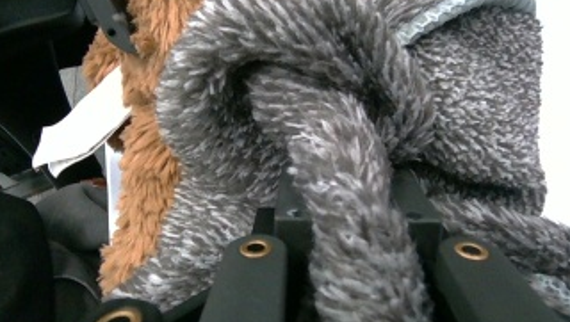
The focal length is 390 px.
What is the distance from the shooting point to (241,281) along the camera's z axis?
0.207 feet

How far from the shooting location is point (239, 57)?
3.19 inches

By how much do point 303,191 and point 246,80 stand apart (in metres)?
0.03

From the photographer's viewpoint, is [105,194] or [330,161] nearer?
[330,161]

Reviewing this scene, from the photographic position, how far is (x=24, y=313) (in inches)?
9.53

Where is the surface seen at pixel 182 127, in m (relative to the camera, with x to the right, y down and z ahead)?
(-0.024, -0.008, 0.091)

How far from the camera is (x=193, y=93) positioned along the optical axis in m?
0.09

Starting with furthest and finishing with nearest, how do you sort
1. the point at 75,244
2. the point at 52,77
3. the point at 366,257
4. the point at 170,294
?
the point at 52,77
the point at 75,244
the point at 170,294
the point at 366,257

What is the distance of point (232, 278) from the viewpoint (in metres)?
0.06

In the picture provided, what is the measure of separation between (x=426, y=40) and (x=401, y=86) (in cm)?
2.1

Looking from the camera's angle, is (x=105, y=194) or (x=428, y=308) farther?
(x=105, y=194)

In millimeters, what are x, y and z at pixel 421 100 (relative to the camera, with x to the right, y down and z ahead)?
(31, -14, 86)

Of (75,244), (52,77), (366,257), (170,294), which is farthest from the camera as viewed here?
(52,77)

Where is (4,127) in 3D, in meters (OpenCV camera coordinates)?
(-0.321, -0.039, 0.454)

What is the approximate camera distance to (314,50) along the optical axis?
78 millimetres

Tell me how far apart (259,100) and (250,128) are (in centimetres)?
1.1

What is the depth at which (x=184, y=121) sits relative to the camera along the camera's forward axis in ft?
0.29

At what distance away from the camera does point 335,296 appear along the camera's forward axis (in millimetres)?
67

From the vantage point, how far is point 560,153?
19.5cm

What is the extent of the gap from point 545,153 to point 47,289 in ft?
1.04
